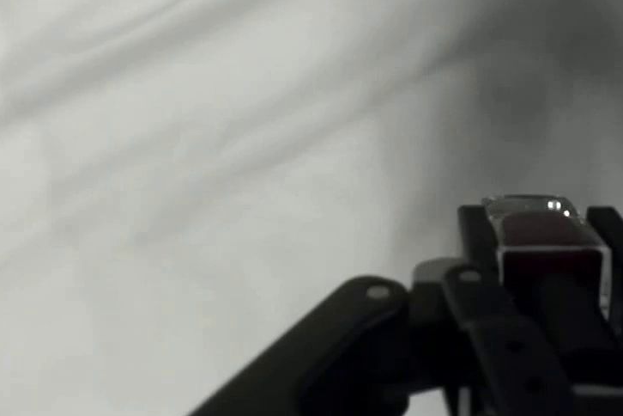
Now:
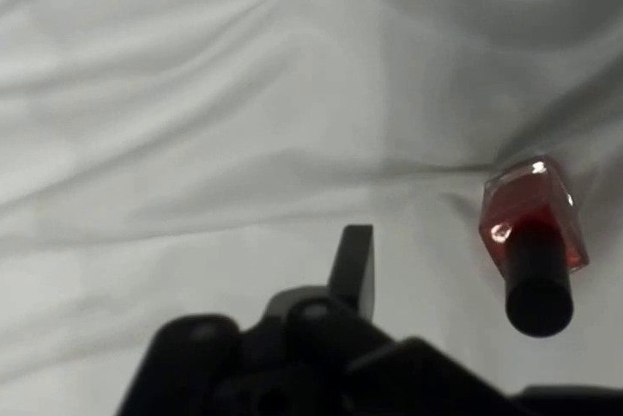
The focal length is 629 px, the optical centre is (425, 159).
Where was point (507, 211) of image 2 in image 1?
moved
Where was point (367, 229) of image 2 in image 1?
on the gripper
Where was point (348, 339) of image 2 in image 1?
on the gripper
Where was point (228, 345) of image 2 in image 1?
on the gripper
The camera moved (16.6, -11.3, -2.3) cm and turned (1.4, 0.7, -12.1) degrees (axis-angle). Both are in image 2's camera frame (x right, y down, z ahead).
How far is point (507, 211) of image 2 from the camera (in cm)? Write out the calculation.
Match in image 1: it moved, so can't triangulate
Depth by eye ≈ 19.2 cm
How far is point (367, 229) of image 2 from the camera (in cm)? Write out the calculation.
Match in image 1: it moves with the camera, so can't triangulate
Depth by eye ≈ 15.3 cm
